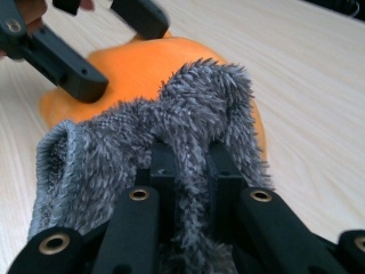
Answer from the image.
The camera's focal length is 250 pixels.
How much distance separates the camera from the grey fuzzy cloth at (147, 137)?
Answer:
3.8 inches
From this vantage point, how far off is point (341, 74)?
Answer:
12.6 inches
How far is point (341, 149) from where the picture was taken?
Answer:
9.2 inches
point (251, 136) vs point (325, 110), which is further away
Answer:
point (325, 110)
